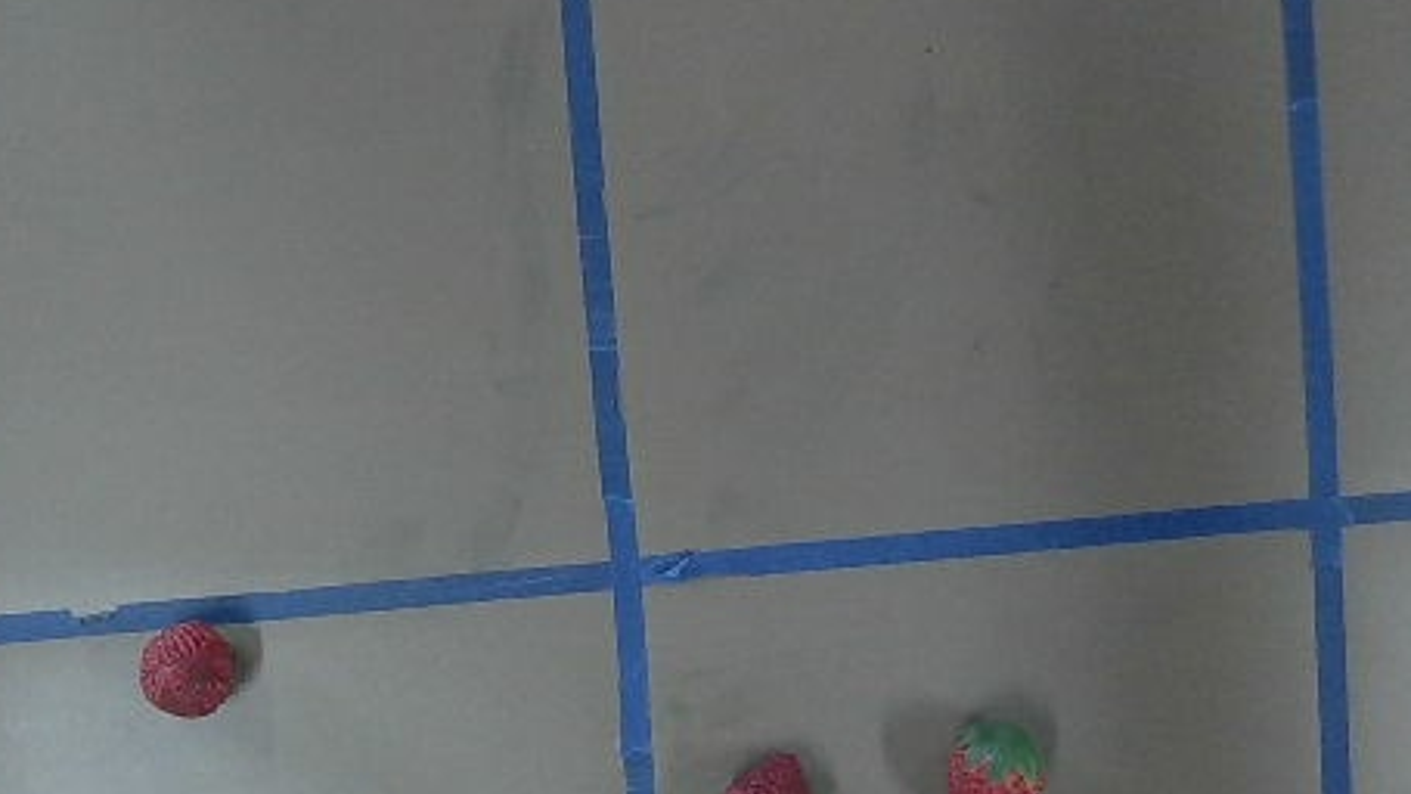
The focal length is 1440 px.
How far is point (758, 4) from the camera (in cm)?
47.3
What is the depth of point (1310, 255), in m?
0.478
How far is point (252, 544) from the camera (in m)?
0.489
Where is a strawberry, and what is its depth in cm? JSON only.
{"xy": [993, 761], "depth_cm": 46.8}
